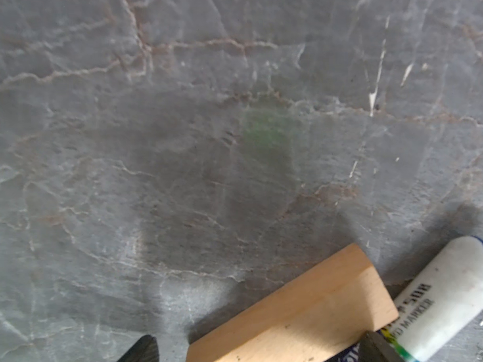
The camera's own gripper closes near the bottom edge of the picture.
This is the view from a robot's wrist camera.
The wide tan wooden block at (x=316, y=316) sits 1.0 inches from the gripper's fingertips.
Relative to the jaws, the side-to-side position of the blue-and-white marker pen is 2.7 inches right.
Judging by the wrist camera, the tool tip reaches alignment with the blue-and-white marker pen by moving up.
